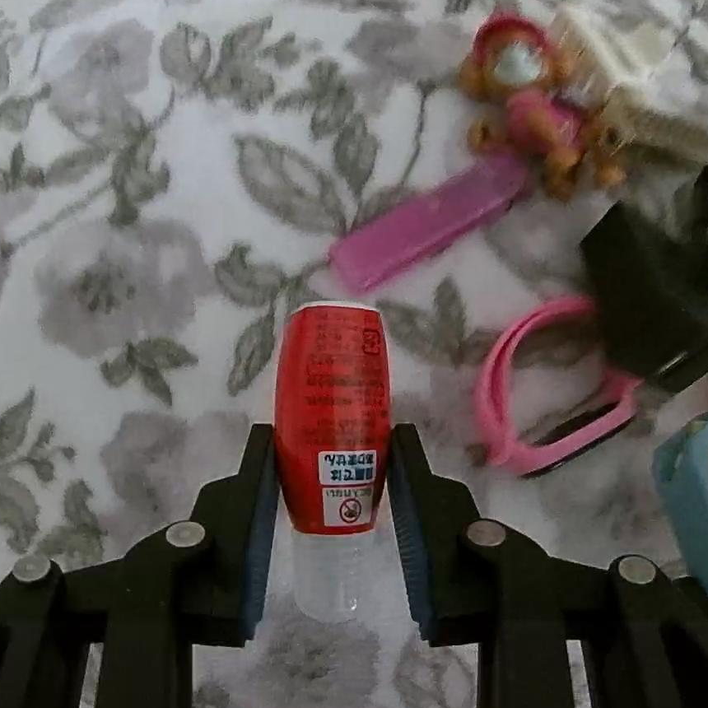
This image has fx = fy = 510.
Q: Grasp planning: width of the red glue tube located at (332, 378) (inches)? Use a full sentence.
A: A gripper closing on the red glue tube located at (332, 378) needs an opening of about 1.0 inches.
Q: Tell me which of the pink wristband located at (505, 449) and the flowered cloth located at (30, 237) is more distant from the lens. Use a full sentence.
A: Looking at the pink wristband located at (505, 449) and the flowered cloth located at (30, 237), the one further back is the flowered cloth.
